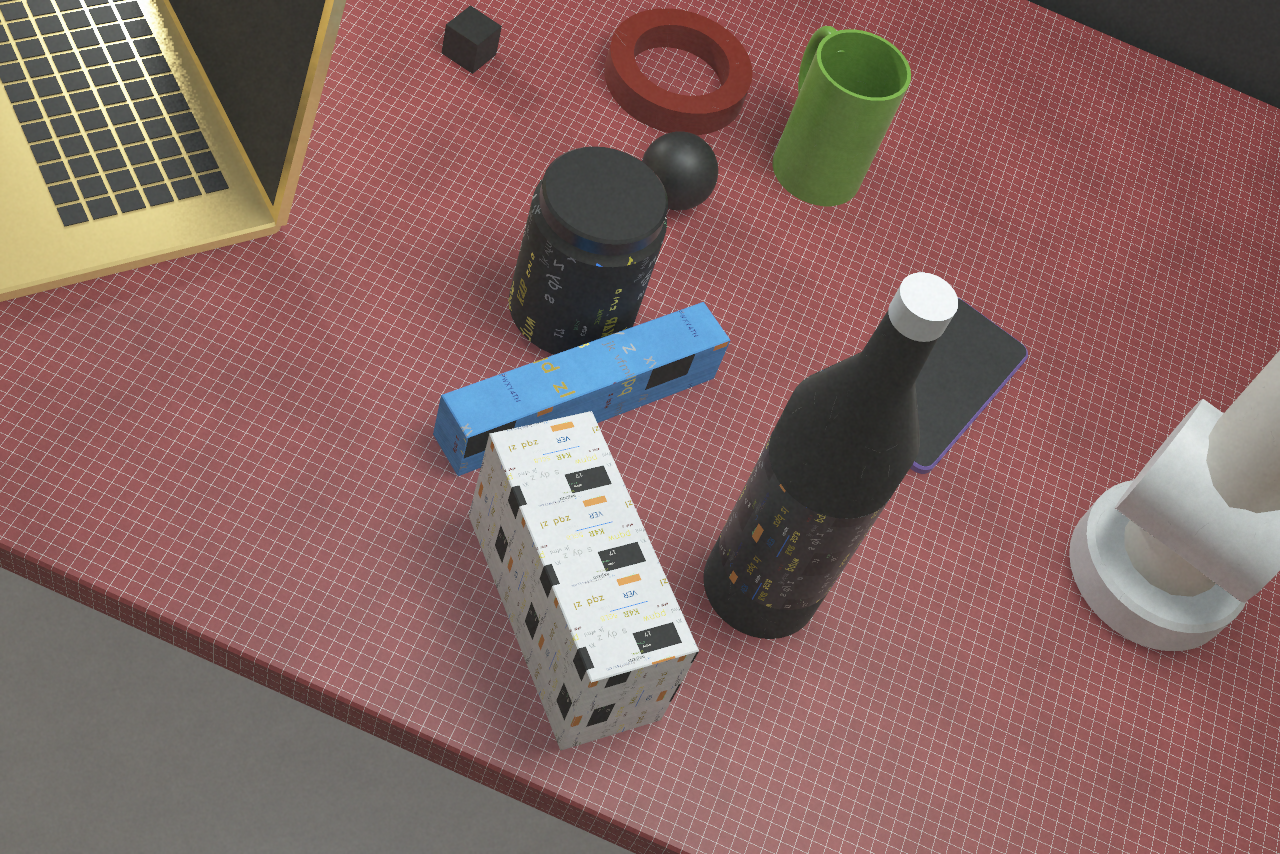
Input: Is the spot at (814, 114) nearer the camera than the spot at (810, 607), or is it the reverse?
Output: the spot at (810, 607)
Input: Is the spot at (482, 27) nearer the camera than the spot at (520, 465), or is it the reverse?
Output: the spot at (520, 465)
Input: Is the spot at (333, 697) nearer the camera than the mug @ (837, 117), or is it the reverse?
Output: the spot at (333, 697)
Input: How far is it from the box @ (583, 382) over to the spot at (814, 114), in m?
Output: roughly 0.289 m
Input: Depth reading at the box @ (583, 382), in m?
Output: roughly 1.048 m
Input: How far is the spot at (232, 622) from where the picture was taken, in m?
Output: roughly 0.956 m
